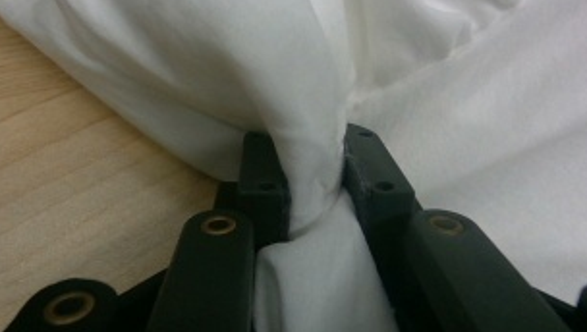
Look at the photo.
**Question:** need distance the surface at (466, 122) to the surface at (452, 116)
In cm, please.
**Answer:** 0.5 cm

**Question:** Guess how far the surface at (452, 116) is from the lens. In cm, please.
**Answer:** 13.3 cm

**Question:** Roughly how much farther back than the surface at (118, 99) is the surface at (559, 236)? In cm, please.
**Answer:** 2.4 cm

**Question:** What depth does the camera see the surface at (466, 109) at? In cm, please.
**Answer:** 13.6 cm

